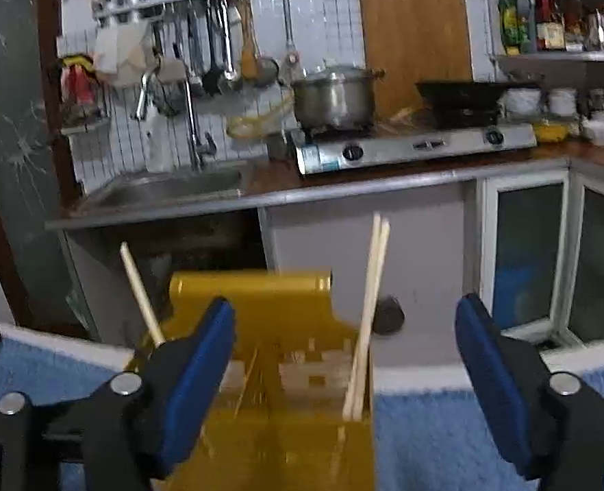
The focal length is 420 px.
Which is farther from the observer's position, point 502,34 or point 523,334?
point 502,34

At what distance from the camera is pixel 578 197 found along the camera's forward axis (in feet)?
3.382

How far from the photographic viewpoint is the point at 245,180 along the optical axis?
47.22 inches

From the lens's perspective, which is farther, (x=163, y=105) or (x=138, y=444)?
(x=163, y=105)

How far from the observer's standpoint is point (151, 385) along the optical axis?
83 millimetres

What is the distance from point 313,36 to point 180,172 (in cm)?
69.2

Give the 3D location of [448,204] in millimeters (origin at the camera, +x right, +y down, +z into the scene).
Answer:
(409, -109, 1129)

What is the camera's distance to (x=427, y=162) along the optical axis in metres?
1.096

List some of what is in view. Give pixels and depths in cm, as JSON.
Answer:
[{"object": "counter", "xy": [411, 177], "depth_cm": 102.2}]

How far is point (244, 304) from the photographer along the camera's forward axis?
0.261 m

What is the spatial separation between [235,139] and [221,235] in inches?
19.13

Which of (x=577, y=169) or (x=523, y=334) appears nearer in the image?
(x=577, y=169)

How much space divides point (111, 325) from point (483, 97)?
53.88 inches

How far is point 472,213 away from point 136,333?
1200 mm

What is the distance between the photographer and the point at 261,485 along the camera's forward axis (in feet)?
0.738

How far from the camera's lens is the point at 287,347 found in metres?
0.270

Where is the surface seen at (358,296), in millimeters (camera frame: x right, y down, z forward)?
(162, 150, 1218)

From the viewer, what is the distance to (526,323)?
1263mm
